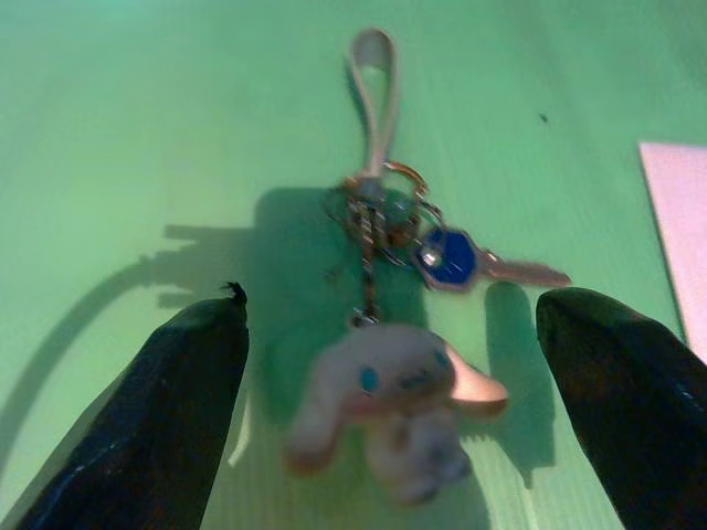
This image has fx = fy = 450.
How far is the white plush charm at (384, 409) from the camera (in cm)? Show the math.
Real size ≈ 3.6 cm
Endpoints: (308, 381), (458, 437)
Apparent size = √((458 − 308)² + (437 − 381)²) = 160 px
Distance = focal length × real size / apparent size = 450 × 3.6 / 160 = 10.1 cm
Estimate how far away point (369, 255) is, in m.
0.124
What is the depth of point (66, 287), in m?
0.115
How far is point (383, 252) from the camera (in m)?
0.125
